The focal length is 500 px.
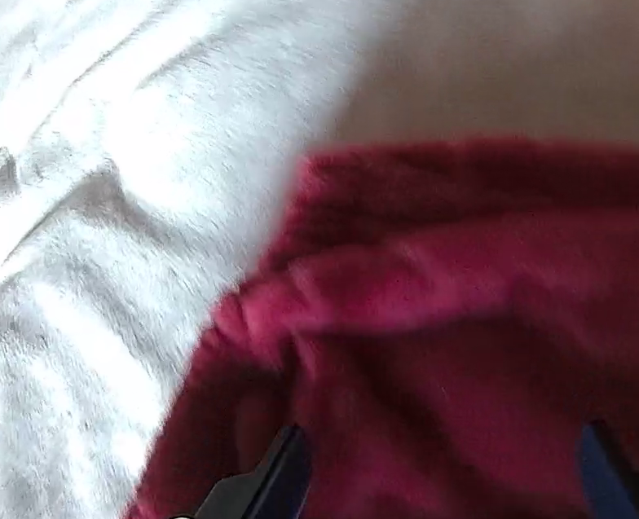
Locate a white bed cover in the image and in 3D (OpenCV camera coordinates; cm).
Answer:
(124, 128), at (-8.4, -5.5, 19.9)

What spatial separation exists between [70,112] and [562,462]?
23.6cm

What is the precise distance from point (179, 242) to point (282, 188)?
4.6 centimetres

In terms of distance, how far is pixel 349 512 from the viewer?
14.0 cm

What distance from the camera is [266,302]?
0.516 ft

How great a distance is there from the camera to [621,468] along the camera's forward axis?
0.079m

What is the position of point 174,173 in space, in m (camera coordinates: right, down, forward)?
(-0.058, -0.034, 0.193)

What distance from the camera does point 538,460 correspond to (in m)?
0.126

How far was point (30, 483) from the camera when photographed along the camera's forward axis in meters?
0.187

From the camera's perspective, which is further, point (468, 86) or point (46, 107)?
point (46, 107)

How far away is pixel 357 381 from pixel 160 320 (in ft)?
0.278

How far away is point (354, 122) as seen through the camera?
0.172m

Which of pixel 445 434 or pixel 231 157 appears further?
pixel 231 157

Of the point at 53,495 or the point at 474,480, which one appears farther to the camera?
the point at 53,495

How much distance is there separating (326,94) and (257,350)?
3.59 inches

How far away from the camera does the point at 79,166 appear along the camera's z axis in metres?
0.204

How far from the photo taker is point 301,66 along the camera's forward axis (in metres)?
0.180

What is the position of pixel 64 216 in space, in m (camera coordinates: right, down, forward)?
(-0.114, -0.021, 0.204)
